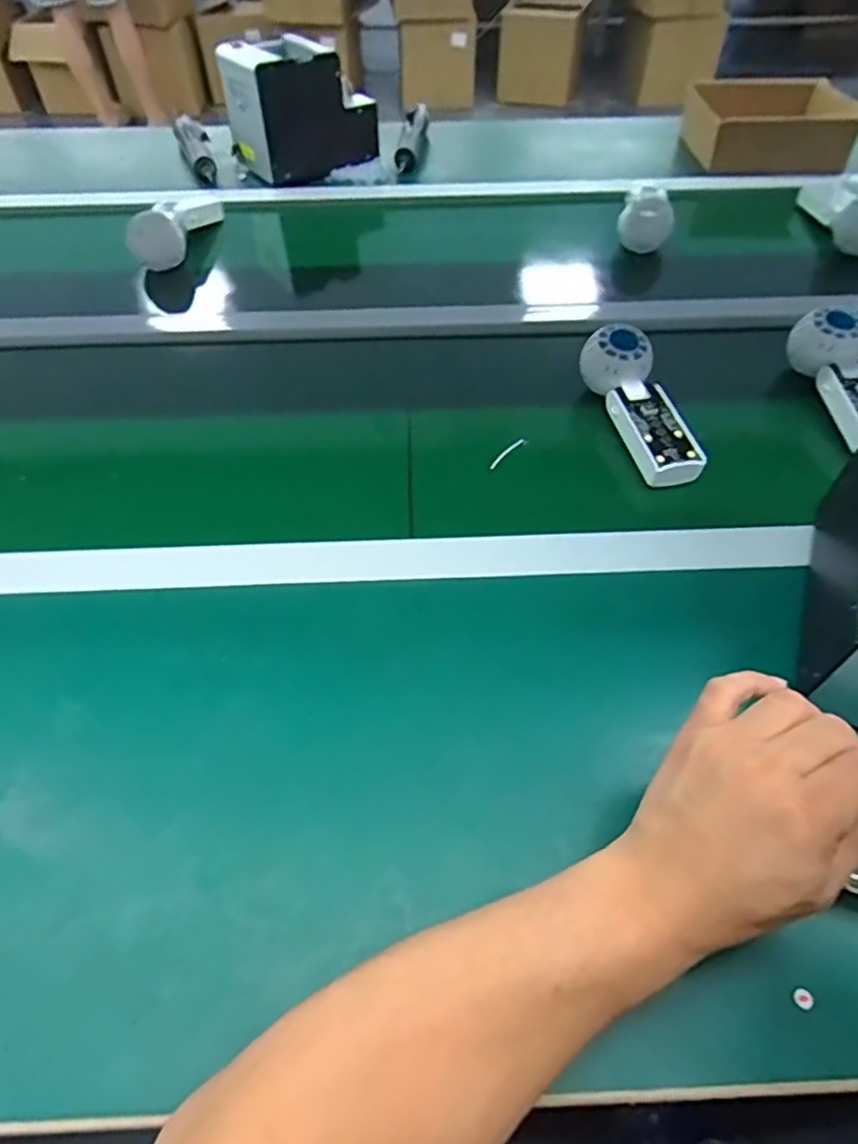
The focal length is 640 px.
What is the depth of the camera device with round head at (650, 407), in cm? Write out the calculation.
Endpoints: (601, 327), (679, 486)
Physical size ≈ 16.0 cm
Size in pixels = √((679 - 601)² + (486 - 327)²) = 177 px
Depth = focal length × physical size / size in pixels = 640 × 16.0 / 177 = 57.9 cm
